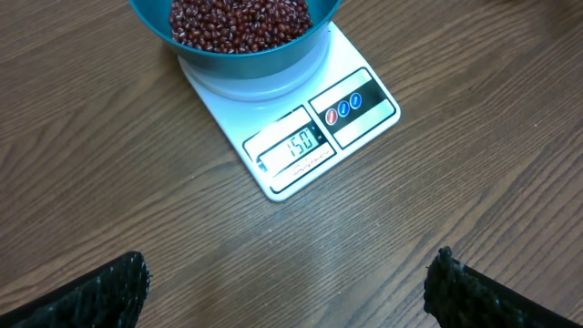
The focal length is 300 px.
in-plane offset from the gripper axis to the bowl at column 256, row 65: left by 0.026 meters, up by 0.043 meters
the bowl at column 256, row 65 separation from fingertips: 0.162 meters
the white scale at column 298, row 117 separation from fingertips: 0.192 meters
